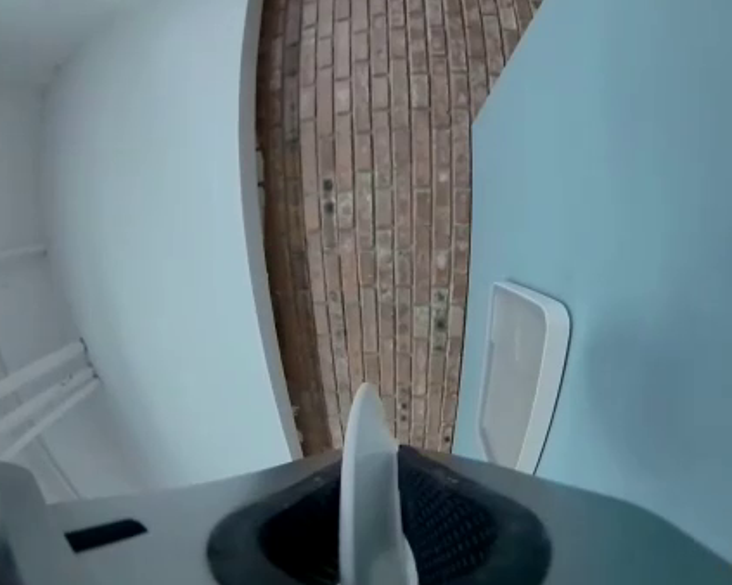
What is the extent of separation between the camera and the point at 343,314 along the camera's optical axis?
0.909m

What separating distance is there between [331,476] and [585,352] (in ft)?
0.844

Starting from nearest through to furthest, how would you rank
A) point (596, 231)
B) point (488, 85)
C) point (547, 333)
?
point (596, 231), point (547, 333), point (488, 85)

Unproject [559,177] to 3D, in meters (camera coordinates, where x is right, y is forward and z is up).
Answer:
(0.224, 0.251, 0.142)

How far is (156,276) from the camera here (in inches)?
34.57

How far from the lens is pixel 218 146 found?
2.351 feet

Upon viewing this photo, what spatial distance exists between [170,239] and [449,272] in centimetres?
96.8

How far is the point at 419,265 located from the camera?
0.818 m

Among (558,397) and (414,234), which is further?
(414,234)

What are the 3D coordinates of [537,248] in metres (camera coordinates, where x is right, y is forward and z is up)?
(0.238, 0.321, 0.067)

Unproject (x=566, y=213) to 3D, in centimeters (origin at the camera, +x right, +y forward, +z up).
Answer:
(22.3, 24.3, 9.4)

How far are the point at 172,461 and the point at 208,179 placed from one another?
156.5 centimetres

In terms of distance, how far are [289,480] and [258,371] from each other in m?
0.911

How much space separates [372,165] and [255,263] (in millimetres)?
480

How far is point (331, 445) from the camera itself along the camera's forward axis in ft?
3.520

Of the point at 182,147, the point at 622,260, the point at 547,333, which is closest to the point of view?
the point at 622,260

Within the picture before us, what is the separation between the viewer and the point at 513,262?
41.7 cm

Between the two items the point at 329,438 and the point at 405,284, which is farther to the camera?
the point at 329,438

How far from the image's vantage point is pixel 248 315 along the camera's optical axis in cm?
83.1

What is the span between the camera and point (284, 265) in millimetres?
912

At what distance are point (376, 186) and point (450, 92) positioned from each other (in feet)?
1.226

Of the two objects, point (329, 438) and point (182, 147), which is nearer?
point (182, 147)

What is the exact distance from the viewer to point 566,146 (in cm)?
22.8
